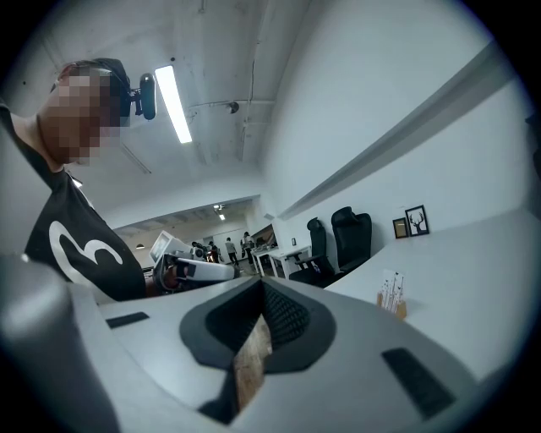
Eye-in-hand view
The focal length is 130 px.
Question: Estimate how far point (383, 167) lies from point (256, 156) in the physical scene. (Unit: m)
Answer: 2.76

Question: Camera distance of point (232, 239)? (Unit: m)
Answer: 4.93

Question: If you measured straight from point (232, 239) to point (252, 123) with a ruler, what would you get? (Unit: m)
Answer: 4.08

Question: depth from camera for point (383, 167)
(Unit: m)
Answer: 0.75

